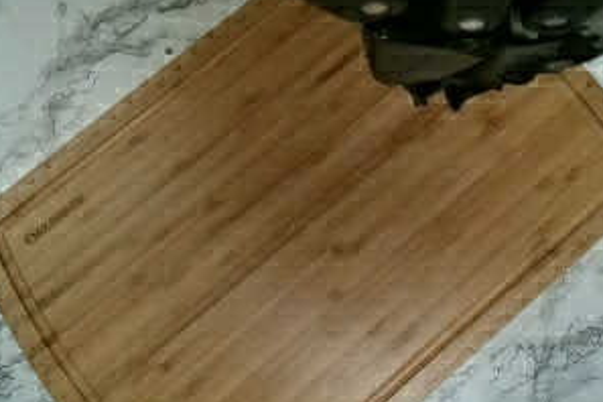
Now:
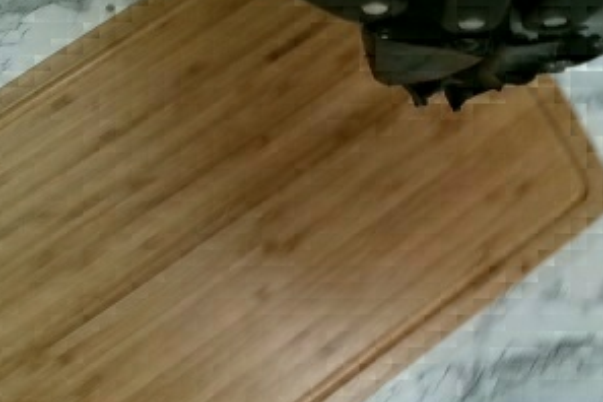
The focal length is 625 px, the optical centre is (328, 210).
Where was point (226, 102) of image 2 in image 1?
[285, 122]
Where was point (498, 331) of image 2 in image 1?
[562, 309]
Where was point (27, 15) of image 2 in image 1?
[95, 64]
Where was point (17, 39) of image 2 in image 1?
[88, 87]
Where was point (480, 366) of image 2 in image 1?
[549, 342]
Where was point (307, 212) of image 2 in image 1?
[370, 214]
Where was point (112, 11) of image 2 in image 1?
[172, 54]
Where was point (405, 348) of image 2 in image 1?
[475, 332]
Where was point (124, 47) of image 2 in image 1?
[189, 83]
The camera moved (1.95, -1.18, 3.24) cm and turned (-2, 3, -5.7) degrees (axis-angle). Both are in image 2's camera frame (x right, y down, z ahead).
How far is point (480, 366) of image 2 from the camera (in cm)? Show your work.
Same point in image 1: (549, 342)
Lens distortion: small
Without the rotation = (549, 342) rotated by (2, -3, 5.7) degrees = (499, 337)
Parallax in y = 337 - 366 = -29 px
Pixels from centre = 337 - 210 = 127 px
Depth = (focal length × move down - pixels from centre × move ahead) / parallax = (625 × (-1.18) - 127 × 3.24) / (-29) = (-737.5 - 411.48) / (-29) = -1148.98 / (-29) = 39.6 cm
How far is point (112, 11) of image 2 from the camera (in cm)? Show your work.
Same point in image 1: (172, 54)
Lens distortion: small
Without the rotation = (172, 54) rotated by (2, -3, 5.7) degrees = (153, 11)
Parallax in x = 153 - 112 = 41 px
Pixels from centre = 153 - 328 = -175 px
Depth = (focal length × move right - pixels from centre × move ahead) / parallax = (625 × 1.95 - (-175) × 3.24) / 41 = (1218.75 - (-567)) / 41 = 1785.75 / 41 = 43.6 cm
